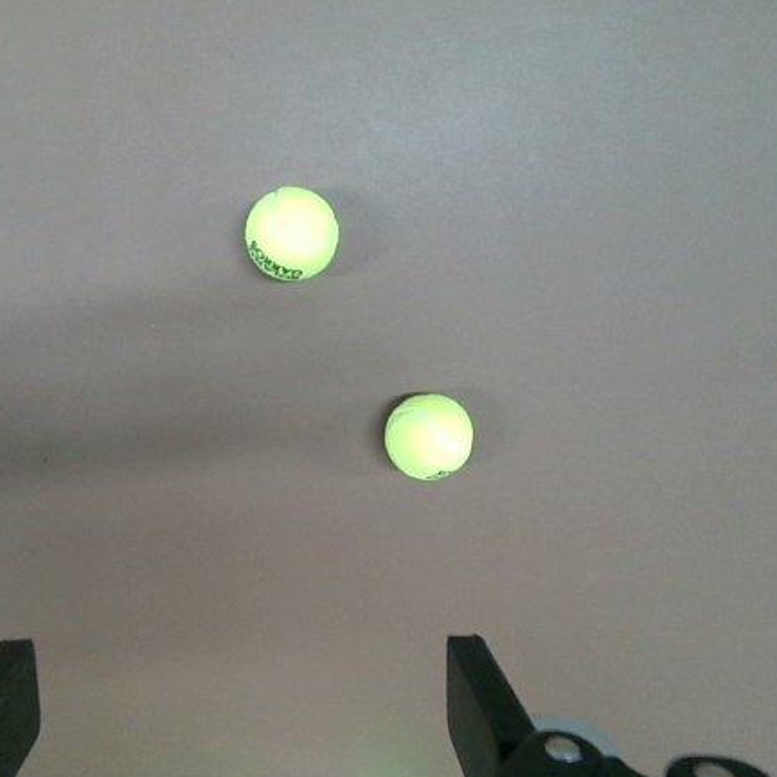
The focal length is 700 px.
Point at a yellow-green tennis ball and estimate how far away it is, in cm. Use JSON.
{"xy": [290, 231], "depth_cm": 48.6}
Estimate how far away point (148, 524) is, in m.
0.613
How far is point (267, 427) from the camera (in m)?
0.586
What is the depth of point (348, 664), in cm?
64.6
